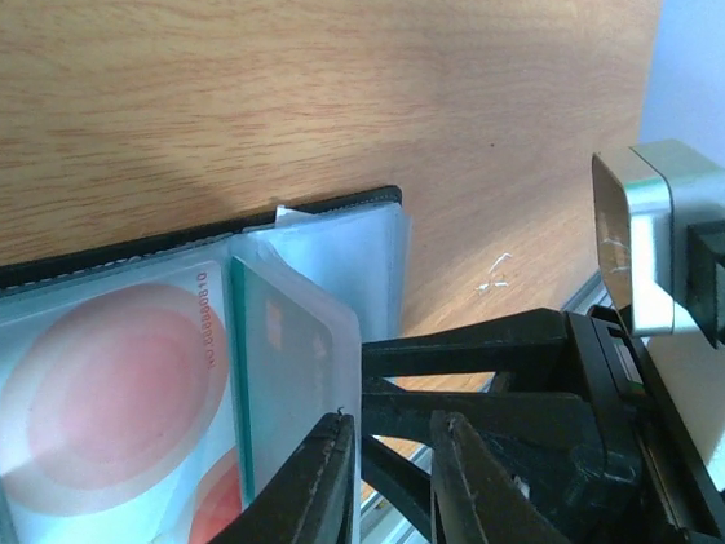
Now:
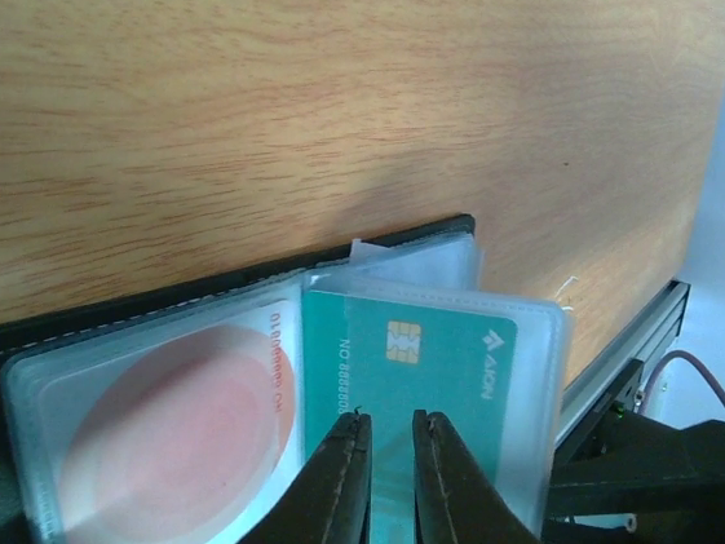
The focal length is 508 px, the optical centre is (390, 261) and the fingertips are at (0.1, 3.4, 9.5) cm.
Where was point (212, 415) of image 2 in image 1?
[144, 368]
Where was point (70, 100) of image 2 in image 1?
out of view
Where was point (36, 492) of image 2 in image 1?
out of view
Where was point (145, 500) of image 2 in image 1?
[81, 448]
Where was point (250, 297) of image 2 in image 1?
[176, 258]
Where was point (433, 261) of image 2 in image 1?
[360, 228]
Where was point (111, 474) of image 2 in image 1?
[45, 422]
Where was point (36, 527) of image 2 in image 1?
out of view
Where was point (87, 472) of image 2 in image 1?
[19, 419]
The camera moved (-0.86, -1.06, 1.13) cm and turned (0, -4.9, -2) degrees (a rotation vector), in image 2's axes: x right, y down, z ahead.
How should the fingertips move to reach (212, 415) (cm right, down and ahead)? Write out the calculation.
In image 1: (144, 368)
Lens distortion: small
With the camera's turn undone = (144, 368) rotated by (0, 4.9, 2) degrees = (192, 356)
Disparity in y = 356 - 415 = -59 px
Pixels from centre = 356 - 261 = 95 px
Depth = (focal length × move down - pixels from centre × move ahead) / disparity = (508 × (-1.06) - 95 × 1.13) / (-59) = (-538.48 - 107.35) / (-59) = -645.83 / (-59) = 10.9 cm
Right of the camera = (x - centre x) × depth / focal length = (212 - 390) × 10.9 / 508 = -3.8 cm
Down from the camera = (y - centre y) × depth / focal length = (415 - 261) × 10.9 / 508 = 3.3 cm
Offset = (right, down, depth) - fingertips = (-3.8, 3.3, 10.9) - (0.1, 3.4, 9.5) = (-3.9, -0.1, 1.4) cm
If I closed now, would that point be between the fingertips? maybe
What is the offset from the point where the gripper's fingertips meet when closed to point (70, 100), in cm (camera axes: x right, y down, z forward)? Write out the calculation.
In image 1: out of view, so can't triangulate
Depth by eye ≈ 8.4 cm
Right of the camera = (x - centre x) × depth / focal length = (70 - 390) × 8.4 / 508 = -5.3 cm
Down from the camera = (y - centre y) × depth / focal length = (100 - 261) × 8.4 / 508 = -2.7 cm
Offset = (right, down, depth) - fingertips = (-5.3, -2.7, 8.4) - (0.1, 3.4, 9.5) = (-5.4, -6.1, -1.1) cm
If I closed now, would that point be between the fingertips? no
